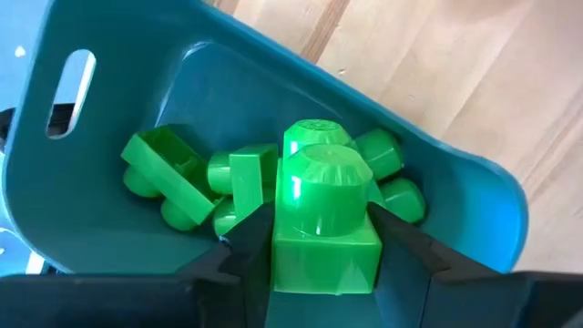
the green block at pixel <165, 173> length	6.3 centimetres
required jaw opening for the green block at pixel <165, 173>	4.0 centimetres
depth at the green block at pixel <165, 173>	17.4 centimetres
